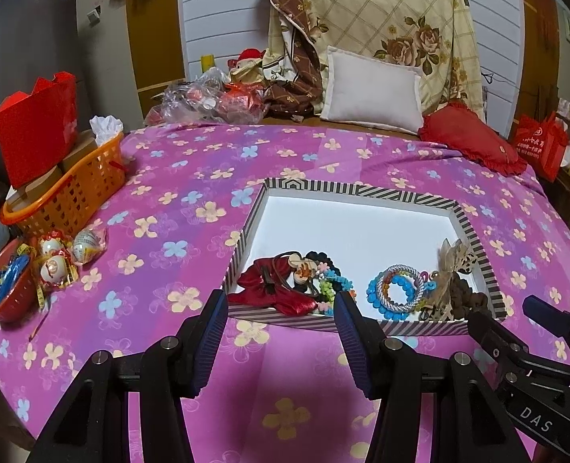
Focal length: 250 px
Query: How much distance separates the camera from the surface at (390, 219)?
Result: 35.8 cm or so.
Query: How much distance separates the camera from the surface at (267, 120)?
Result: 83.7 cm or so.
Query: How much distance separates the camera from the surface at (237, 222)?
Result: 36.5 cm or so.
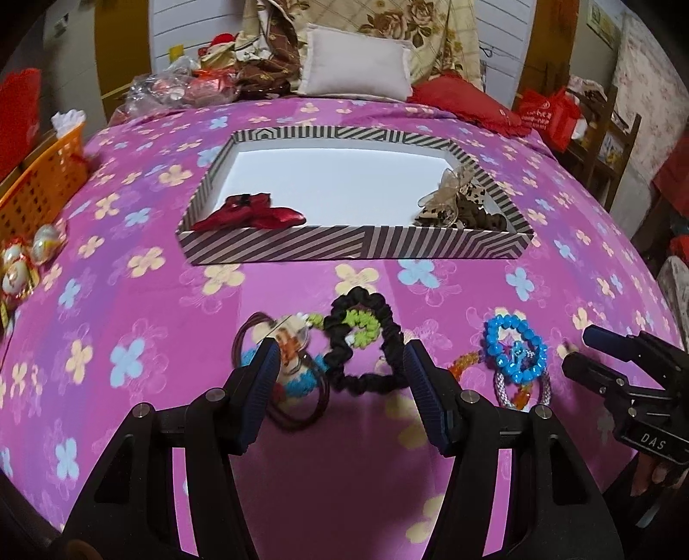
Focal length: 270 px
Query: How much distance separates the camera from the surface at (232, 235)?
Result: 17.9 cm or so.
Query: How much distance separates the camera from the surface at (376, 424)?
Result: 13.9 cm or so.
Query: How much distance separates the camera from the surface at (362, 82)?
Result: 70.9 cm or so.
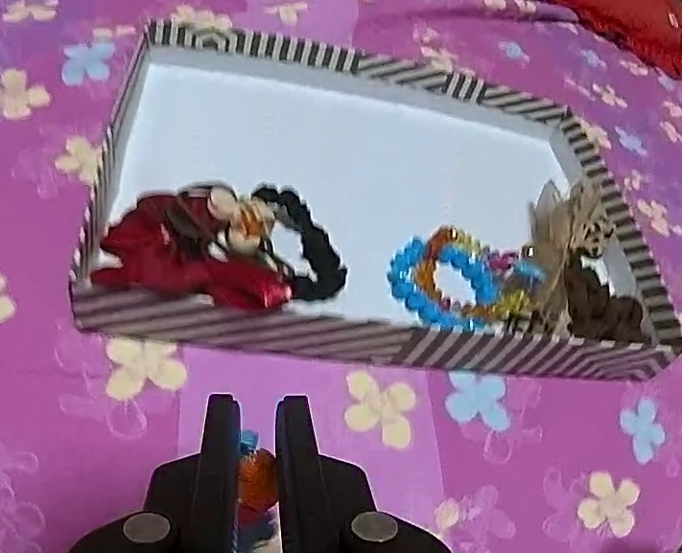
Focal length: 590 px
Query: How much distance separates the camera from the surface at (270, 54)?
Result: 38.3 cm or so.
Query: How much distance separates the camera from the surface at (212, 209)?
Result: 28.2 cm or so.
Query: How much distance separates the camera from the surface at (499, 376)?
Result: 29.8 cm or so.
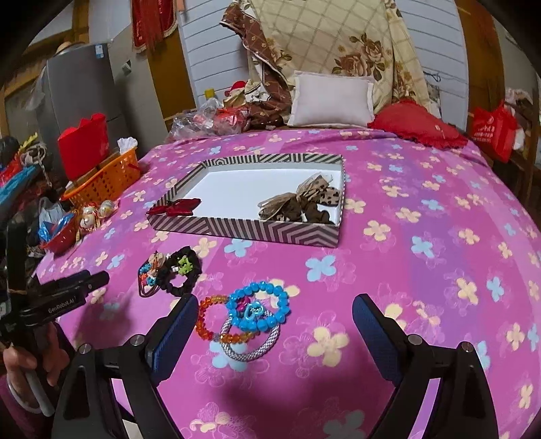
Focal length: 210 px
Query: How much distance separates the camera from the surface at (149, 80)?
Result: 102.1 cm or so.
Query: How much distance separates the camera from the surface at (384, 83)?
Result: 70.4 cm or so.
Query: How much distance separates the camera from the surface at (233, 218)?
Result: 26.4 cm or so.
